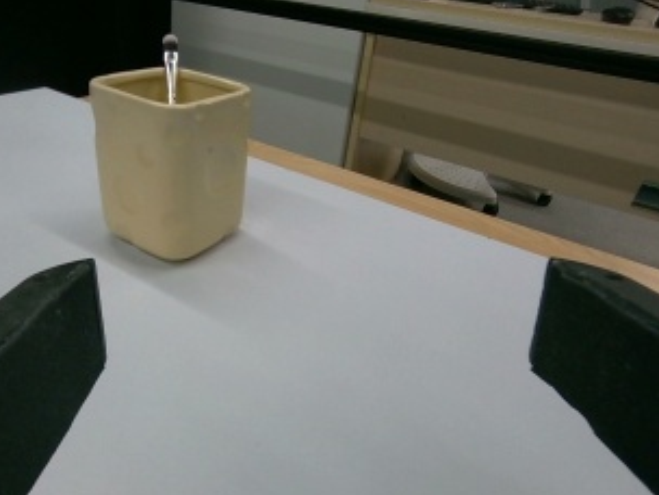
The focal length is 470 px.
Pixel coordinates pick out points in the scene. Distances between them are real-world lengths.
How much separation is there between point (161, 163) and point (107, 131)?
46mm

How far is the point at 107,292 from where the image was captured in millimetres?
274

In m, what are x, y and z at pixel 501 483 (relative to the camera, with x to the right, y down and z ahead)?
(0.073, 0.100, 0.209)

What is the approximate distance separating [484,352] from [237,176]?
19.0 cm

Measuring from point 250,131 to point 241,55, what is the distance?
0.262 m

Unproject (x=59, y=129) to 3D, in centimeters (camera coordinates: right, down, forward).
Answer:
(-29.9, -13.1, 49.0)

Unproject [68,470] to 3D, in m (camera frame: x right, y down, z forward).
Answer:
(-0.105, 0.090, 0.178)

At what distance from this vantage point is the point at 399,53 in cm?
139.1

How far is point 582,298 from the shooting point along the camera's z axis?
84 millimetres

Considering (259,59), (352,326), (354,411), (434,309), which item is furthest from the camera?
(259,59)

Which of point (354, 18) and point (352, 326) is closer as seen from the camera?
point (352, 326)

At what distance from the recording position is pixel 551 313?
9.1 cm

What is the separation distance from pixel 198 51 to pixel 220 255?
1.587 meters

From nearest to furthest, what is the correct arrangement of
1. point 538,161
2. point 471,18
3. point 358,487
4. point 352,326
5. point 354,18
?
point 358,487 → point 352,326 → point 354,18 → point 471,18 → point 538,161

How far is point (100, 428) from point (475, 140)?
4.532 feet

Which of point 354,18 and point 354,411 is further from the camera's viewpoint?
point 354,18

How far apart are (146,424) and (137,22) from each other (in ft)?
5.092

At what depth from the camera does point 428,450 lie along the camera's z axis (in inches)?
8.55

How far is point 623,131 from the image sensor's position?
48.61 inches

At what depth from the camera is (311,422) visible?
219 mm

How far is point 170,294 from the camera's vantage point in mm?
282

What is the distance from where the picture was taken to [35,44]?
1250 mm

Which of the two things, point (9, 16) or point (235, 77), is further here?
point (235, 77)
